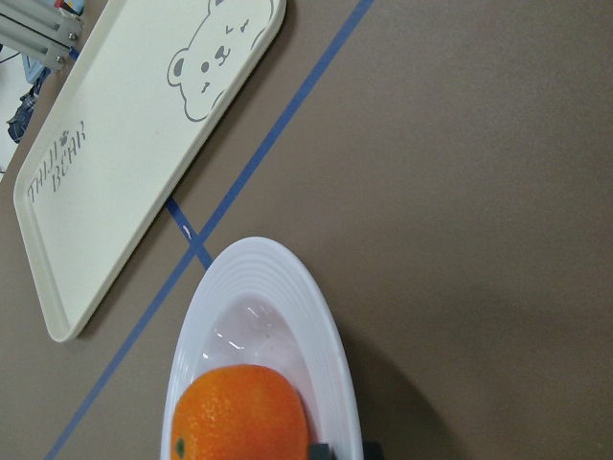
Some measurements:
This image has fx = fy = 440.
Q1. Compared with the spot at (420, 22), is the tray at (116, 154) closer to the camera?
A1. Nope

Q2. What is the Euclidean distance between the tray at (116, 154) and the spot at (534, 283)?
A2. About 385 mm, straight-line.

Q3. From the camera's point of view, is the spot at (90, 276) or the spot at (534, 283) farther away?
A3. The spot at (90, 276) is deeper.

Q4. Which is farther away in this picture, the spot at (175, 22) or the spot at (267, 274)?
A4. The spot at (175, 22), it's more distant.

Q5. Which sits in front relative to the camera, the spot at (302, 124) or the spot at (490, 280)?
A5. The spot at (490, 280) sits closer.

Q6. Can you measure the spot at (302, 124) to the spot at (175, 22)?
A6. approx 207 mm

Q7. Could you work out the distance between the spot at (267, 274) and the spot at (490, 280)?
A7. Approximately 104 mm.

